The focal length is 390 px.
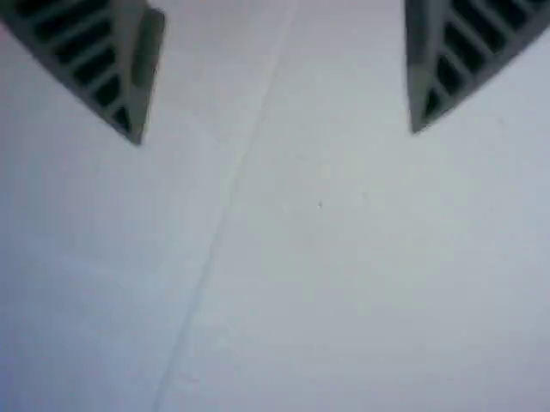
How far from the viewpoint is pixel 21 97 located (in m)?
0.251

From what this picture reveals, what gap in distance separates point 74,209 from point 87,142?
1.75 inches

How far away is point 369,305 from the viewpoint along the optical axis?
25.8 cm

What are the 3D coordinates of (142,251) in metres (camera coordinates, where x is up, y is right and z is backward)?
(-0.033, -0.082, -0.260)

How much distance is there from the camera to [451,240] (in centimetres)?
25.0

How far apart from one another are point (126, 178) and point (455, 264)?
219 millimetres

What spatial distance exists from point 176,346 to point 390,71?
22.6 cm

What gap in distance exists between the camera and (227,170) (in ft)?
0.822

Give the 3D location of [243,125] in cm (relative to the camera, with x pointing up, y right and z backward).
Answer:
(4.8, -1.4, -24.7)

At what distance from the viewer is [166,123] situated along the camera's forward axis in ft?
0.816

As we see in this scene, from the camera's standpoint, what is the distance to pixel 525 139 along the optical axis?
0.241 m

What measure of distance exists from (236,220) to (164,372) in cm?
11.9

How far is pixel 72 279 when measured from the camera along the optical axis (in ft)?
0.869

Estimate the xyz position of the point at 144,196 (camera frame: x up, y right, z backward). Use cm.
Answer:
(0.3, -7.9, -25.5)

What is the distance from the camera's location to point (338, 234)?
0.828 ft

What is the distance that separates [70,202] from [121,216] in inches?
1.36

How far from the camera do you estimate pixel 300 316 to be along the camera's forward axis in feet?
0.856

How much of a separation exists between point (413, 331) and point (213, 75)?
210 millimetres
